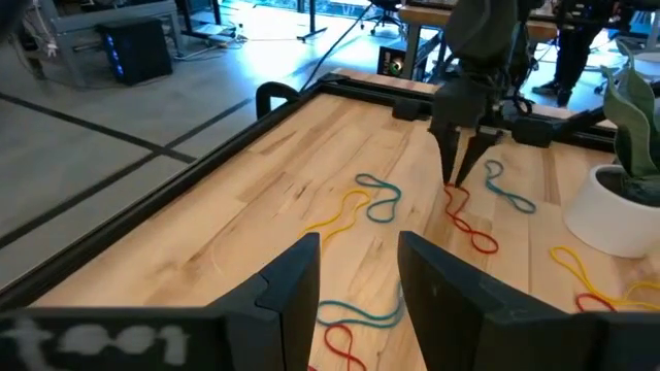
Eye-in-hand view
### Is the white pot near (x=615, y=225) positioned to the left or right of the gripper in this frame? Format: JSON
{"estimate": "right"}

### How far forward must the end effector still travel before its fingertips draw even with the white pot? (in meters) Format: JSON
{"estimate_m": 0.251}

